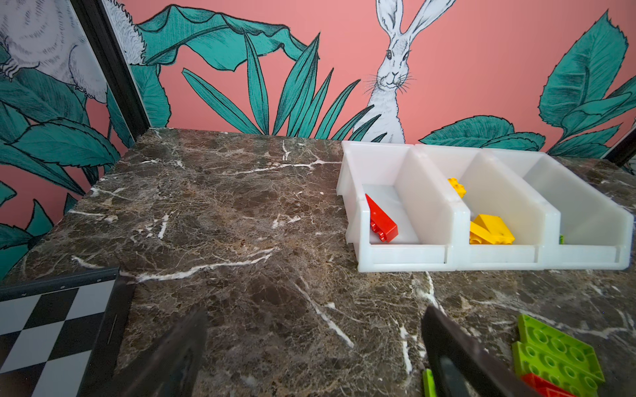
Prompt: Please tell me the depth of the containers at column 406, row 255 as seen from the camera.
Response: about 0.258 metres

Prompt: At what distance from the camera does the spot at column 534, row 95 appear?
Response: about 0.506 metres

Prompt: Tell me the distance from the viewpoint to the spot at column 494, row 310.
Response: about 0.264 metres

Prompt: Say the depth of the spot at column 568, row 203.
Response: about 0.346 metres

